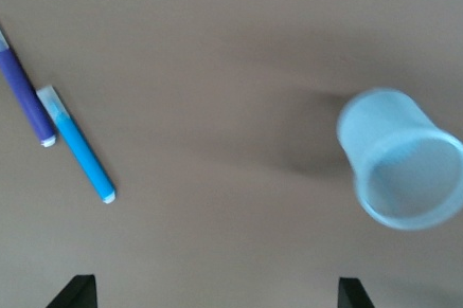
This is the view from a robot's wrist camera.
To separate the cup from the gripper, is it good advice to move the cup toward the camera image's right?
yes
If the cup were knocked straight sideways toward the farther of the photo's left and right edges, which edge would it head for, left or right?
left
